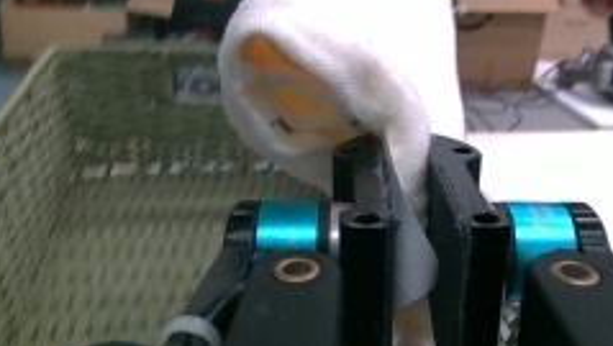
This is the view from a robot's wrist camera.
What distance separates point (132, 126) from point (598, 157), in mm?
492
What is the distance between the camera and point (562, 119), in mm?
2480
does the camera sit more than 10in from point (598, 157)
yes
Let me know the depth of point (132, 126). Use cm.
48.5
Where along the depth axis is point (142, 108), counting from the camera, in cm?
48.0
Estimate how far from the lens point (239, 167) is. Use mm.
518
